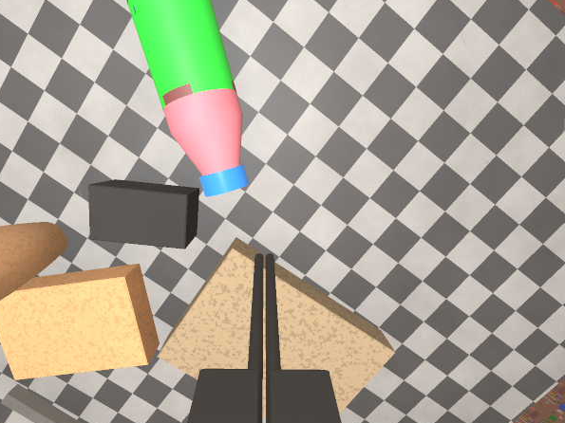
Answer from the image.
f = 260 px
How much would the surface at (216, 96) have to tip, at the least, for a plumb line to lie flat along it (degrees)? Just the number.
56
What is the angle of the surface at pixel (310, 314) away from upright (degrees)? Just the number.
90
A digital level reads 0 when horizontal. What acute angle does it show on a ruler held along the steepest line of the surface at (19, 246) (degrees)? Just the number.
84
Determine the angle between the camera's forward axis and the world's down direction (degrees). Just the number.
14
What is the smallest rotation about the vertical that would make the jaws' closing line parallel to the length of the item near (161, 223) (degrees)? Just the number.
6
